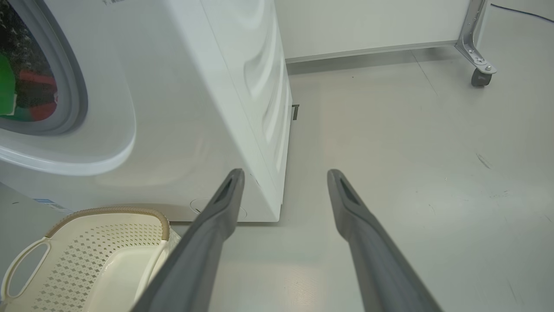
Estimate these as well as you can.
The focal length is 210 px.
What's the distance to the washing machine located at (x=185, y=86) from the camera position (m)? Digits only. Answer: 0.215
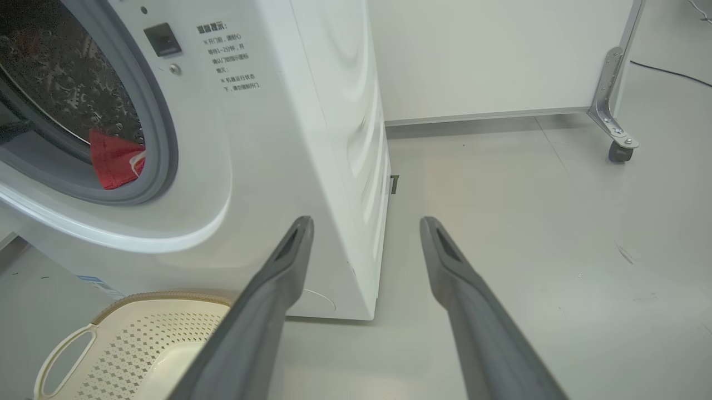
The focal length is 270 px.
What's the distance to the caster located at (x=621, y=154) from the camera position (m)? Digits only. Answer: 0.667
